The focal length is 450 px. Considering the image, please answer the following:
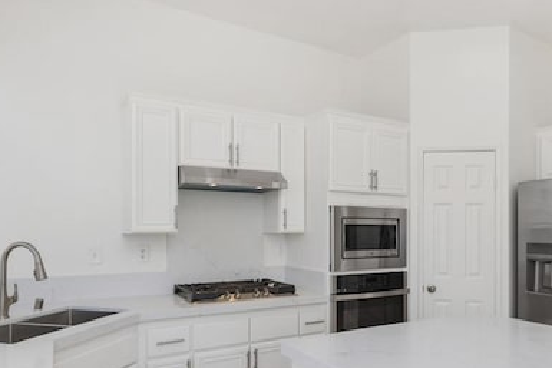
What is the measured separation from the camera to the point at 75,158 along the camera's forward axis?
10.1 ft

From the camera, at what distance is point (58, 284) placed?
2918 millimetres

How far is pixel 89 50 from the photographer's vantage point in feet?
10.5

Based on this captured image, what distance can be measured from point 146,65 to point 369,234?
6.85ft

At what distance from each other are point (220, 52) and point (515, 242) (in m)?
2.81

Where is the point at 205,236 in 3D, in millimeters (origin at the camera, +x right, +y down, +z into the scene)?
(-532, 413, 3438)

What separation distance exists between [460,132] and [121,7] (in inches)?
108

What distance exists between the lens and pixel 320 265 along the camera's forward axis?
3291 millimetres

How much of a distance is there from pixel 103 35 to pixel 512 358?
10.3ft

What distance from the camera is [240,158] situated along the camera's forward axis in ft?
10.6

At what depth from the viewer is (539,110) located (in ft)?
12.3

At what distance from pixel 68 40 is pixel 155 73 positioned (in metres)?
0.59

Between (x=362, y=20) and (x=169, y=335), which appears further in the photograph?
(x=362, y=20)

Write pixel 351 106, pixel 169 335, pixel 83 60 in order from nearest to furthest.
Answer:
pixel 169 335 → pixel 83 60 → pixel 351 106

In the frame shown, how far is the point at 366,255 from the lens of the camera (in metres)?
3.37

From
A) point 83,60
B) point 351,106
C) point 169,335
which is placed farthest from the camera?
point 351,106

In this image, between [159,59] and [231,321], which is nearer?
[231,321]

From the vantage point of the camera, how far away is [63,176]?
304cm

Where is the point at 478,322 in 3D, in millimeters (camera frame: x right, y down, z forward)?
(1010, 694, 2121)

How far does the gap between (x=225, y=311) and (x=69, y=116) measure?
5.44 ft

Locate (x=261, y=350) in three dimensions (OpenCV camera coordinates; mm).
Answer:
(-92, 1116, 2926)

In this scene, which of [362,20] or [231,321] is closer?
[231,321]

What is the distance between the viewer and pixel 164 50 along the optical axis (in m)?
3.46
